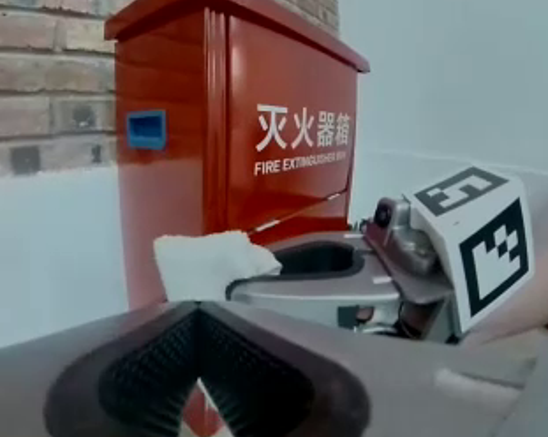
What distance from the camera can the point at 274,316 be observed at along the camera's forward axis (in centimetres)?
10.3

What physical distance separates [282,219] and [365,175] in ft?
2.473

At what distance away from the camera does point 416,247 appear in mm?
169

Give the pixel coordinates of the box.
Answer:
(233, 141)

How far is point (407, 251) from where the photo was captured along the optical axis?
17.0 cm

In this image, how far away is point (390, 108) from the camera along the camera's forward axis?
877mm

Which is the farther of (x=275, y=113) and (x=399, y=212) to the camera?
(x=275, y=113)

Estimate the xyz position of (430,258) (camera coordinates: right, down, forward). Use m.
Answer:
(0.094, 0.025, 0.160)

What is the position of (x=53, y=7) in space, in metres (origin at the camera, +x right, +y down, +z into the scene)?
(-0.290, -0.291, 0.209)

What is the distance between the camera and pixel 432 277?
0.157 meters

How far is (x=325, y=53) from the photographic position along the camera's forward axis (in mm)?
304

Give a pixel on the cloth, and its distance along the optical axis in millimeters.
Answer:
[205, 261], 166 millimeters

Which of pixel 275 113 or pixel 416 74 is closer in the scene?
pixel 275 113

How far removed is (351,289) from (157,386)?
0.387 feet

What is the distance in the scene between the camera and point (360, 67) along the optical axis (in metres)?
0.383

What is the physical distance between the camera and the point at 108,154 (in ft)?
1.163

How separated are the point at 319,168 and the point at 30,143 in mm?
399

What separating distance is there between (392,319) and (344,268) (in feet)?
0.171

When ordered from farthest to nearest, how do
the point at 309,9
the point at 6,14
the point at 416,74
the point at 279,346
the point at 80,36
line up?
the point at 416,74 → the point at 309,9 → the point at 80,36 → the point at 6,14 → the point at 279,346
